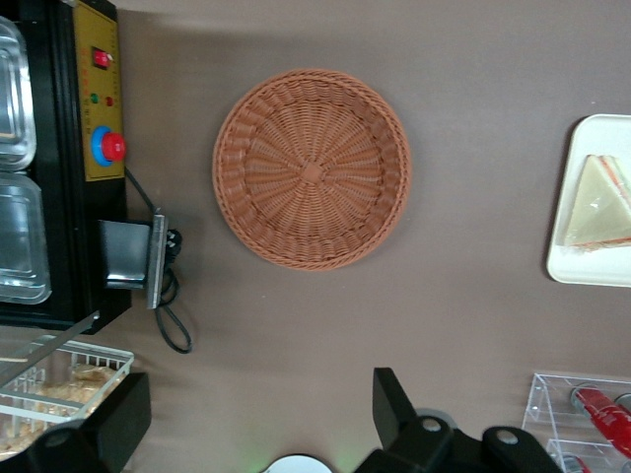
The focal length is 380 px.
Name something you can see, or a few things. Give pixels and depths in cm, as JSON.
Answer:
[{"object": "empty basket", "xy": [311, 168], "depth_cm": 60.2}, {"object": "sandwich", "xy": [594, 205], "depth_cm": 59.8}]

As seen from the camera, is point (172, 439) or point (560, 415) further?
point (172, 439)

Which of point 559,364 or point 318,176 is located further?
point 559,364

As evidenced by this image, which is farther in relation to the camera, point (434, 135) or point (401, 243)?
point (401, 243)

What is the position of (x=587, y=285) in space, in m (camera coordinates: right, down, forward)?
(0.449, 0.073, 0.634)

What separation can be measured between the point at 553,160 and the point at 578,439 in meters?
0.514

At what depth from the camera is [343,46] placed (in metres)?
0.573

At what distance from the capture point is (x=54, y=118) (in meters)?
0.495

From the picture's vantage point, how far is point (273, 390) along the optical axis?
71.8cm

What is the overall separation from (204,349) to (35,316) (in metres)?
0.269

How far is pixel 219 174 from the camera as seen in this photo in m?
0.575

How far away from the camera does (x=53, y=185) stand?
51.7 centimetres

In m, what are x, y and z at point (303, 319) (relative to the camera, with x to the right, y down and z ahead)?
(-0.027, 0.139, 0.680)

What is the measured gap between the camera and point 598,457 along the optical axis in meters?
0.702

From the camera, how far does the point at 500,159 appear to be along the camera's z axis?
0.597m

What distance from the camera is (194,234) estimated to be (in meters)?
0.656

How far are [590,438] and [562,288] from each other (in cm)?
29.9

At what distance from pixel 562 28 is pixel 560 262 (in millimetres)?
354
